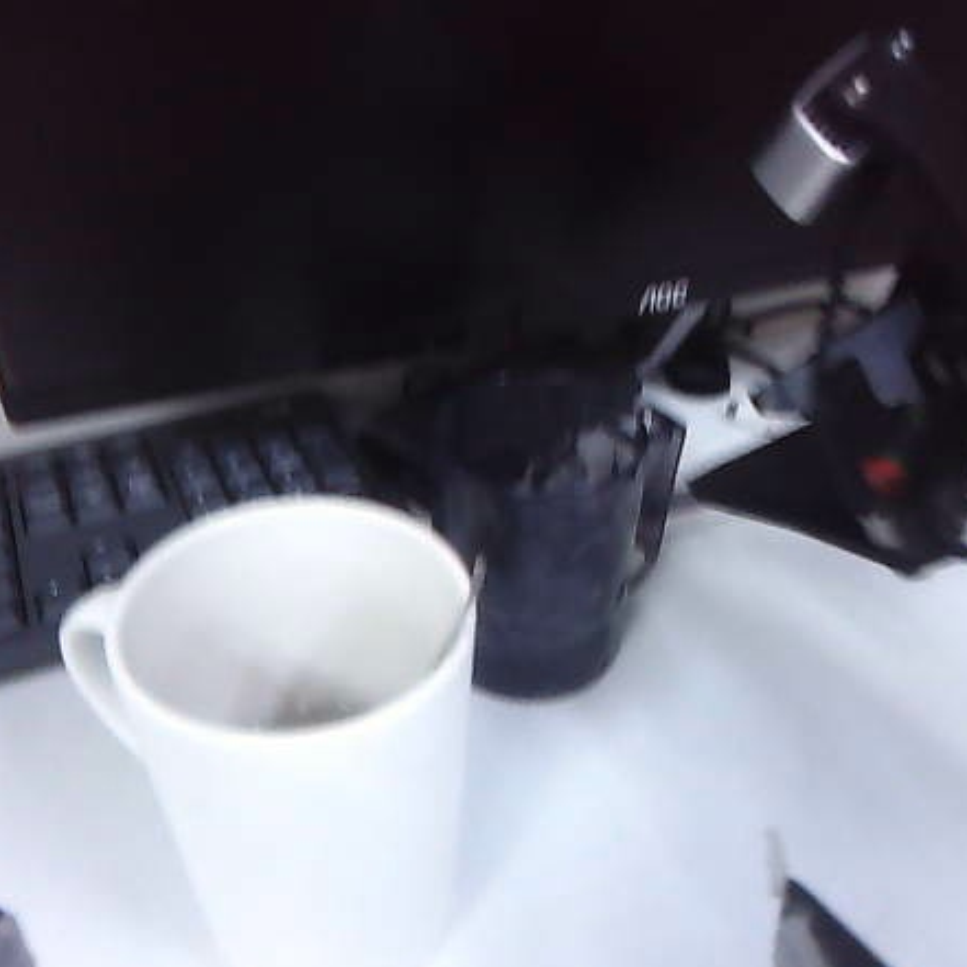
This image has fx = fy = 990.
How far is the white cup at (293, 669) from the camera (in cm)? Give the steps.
Actual span ≈ 13.6 cm
Endpoints: (209, 516), (440, 937)
Span in the image = sqrt((440 - 209)^2 + (937 - 516)^2) = 480 px
Distance from the camera = focal length * actual span / span in the image = 990 * 13.6 / 480 = 28.1 cm
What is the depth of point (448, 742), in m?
0.231
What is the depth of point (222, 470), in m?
0.446
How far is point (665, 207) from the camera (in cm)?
41.4
